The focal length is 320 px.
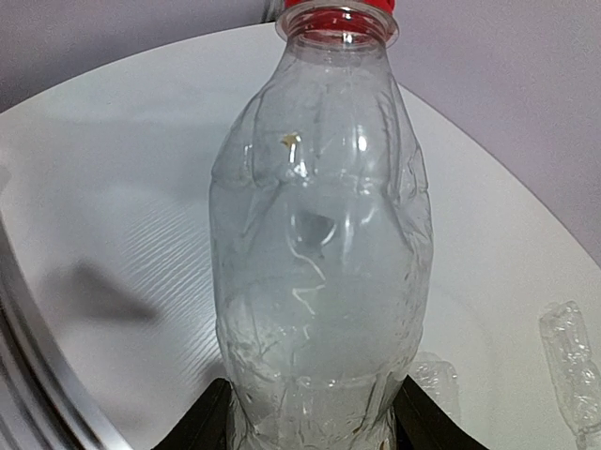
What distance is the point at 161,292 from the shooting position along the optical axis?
0.27m

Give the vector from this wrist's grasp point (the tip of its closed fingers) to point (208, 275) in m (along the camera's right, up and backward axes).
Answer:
(-0.082, 0.005, -0.199)

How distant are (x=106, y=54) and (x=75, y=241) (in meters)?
0.44

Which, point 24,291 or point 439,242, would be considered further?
point 439,242

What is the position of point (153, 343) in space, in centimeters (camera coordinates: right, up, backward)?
(-11.9, -10.0, -24.4)

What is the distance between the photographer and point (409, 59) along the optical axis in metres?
0.57

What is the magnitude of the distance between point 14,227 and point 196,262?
22.3cm

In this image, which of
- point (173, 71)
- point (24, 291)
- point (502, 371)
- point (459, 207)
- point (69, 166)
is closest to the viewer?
point (24, 291)

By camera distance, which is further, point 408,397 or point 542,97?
point 542,97

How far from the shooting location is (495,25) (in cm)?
42.1

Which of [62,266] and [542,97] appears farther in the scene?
[542,97]

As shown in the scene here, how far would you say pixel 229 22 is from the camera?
2.322ft

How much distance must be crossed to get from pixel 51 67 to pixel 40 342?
0.48 m

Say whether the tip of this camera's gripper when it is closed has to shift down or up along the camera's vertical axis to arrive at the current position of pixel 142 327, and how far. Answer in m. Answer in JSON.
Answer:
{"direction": "down", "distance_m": 0.037}

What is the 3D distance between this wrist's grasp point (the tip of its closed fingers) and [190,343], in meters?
0.19

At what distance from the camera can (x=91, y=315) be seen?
0.796 ft

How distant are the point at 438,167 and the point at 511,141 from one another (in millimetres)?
230

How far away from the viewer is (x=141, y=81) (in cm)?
45.1

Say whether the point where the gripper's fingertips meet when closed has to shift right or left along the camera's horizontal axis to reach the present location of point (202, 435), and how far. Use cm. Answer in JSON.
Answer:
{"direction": "left", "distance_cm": 2.5}

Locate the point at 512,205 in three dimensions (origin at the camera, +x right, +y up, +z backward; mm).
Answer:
(365, 33, -456)

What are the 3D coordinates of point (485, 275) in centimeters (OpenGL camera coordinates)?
(24.3, -6.3, -35.9)

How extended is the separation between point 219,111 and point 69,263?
28.9cm

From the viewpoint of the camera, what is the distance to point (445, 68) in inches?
21.11

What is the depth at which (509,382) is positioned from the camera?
27.7 centimetres

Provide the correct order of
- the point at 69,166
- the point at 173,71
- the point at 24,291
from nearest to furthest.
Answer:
the point at 24,291
the point at 69,166
the point at 173,71

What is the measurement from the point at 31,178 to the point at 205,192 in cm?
23.2

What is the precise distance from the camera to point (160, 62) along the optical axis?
19.44 inches
